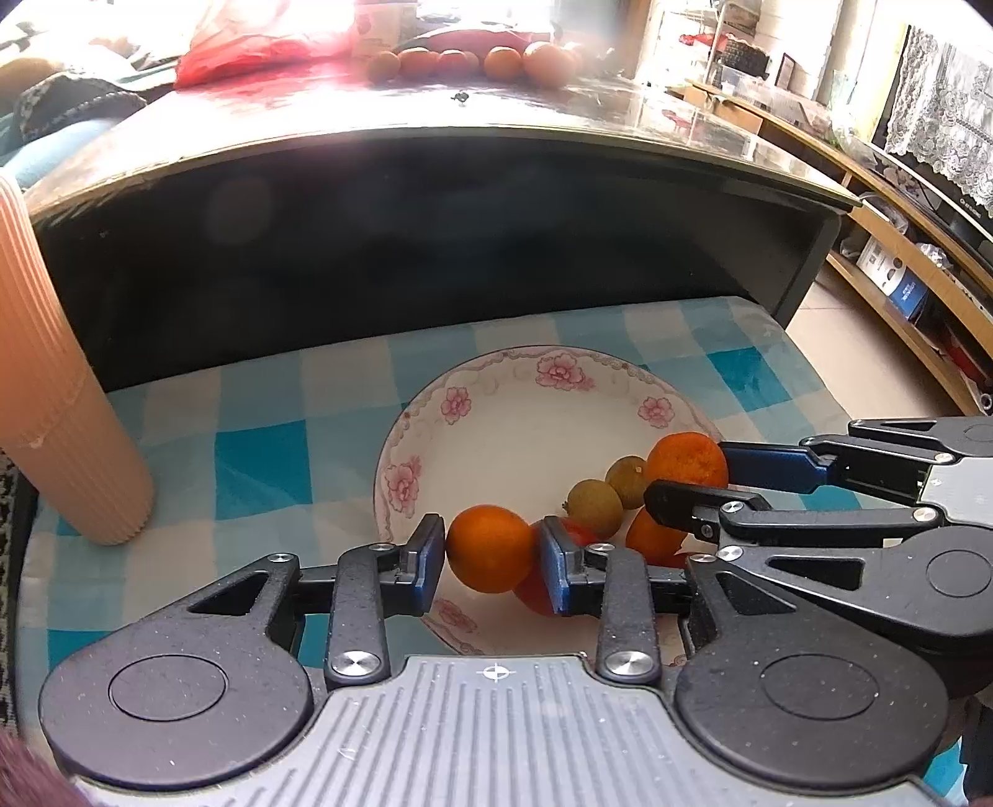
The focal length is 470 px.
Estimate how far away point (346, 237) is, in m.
0.227
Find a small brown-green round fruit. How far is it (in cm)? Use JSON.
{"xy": [594, 505], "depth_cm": 20.7}
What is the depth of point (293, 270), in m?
0.232
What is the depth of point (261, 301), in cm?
23.9
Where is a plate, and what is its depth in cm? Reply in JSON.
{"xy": [512, 427], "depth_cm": 25.2}
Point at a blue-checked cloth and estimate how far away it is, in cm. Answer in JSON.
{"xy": [264, 452], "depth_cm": 23.4}
